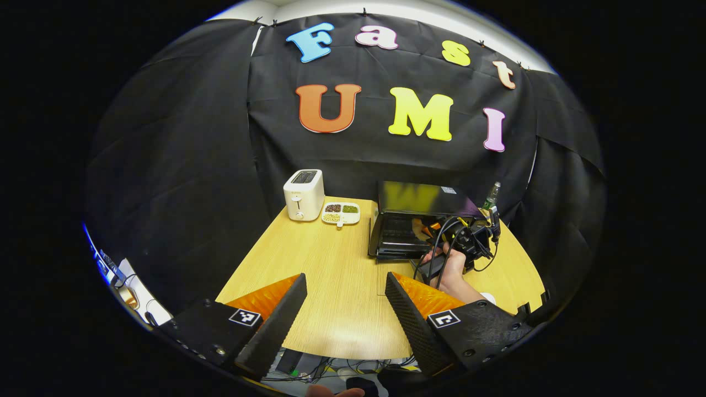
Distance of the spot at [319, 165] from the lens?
82.9cm

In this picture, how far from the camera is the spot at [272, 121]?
69.1cm

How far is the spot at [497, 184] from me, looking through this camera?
59.9cm

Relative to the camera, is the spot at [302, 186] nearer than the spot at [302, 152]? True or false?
true

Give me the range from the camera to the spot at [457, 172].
79.7cm

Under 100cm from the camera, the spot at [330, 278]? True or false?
true

